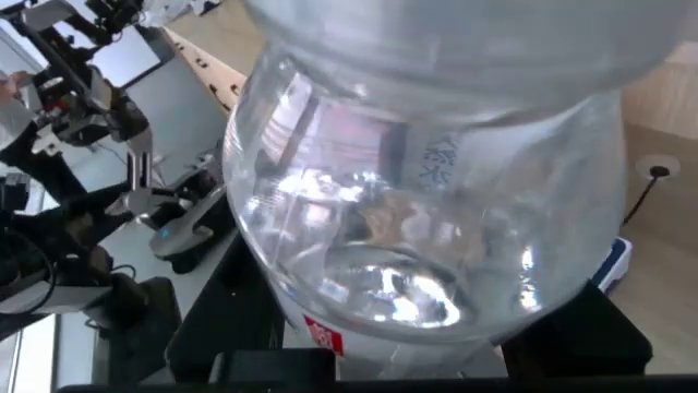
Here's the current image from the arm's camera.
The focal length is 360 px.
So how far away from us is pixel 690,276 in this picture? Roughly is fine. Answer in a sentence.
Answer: That's 444 mm.
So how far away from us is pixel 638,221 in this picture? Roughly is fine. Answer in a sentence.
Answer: That's 512 mm.
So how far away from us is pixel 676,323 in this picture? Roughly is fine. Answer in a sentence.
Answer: That's 419 mm.
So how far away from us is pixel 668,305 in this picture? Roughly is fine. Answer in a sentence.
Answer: That's 434 mm.
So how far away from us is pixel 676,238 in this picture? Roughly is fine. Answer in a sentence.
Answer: That's 477 mm.
